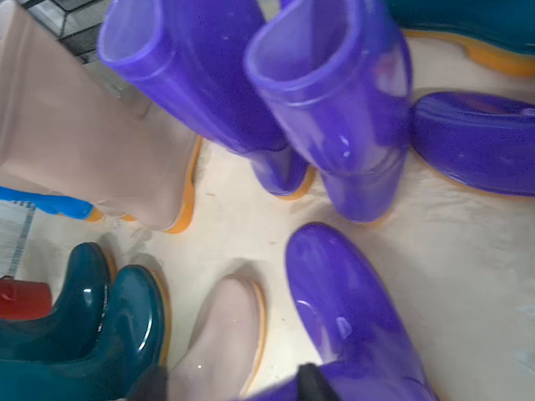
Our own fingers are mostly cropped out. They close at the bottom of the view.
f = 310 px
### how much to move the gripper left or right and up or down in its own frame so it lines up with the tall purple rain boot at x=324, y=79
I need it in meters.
It's 0.031 meters right and 0.078 meters up.

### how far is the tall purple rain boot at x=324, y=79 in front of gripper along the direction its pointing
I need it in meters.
About 0.053 meters.

